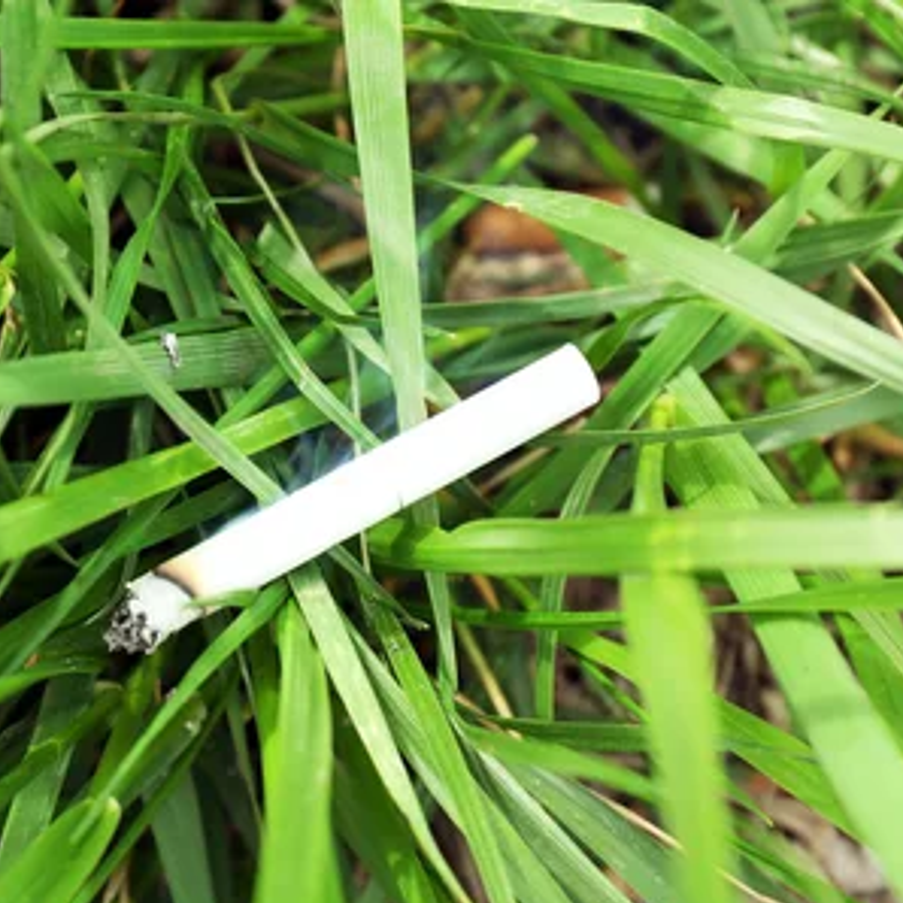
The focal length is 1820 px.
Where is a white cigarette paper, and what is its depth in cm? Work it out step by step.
Location: (353, 498)
Edge pixels: (110, 631), (589, 371)
Size in pixels = sqrt((589 - 110)**2 + (631 - 371)**2) = 545 px
Actual size ~ 7.0 cm
Distance from the camera = focal length * actual size / size in pixels = 1820 * 7.0 / 545 = 23.4 cm
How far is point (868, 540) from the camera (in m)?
0.18
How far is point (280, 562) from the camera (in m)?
0.23
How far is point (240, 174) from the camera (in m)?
0.30
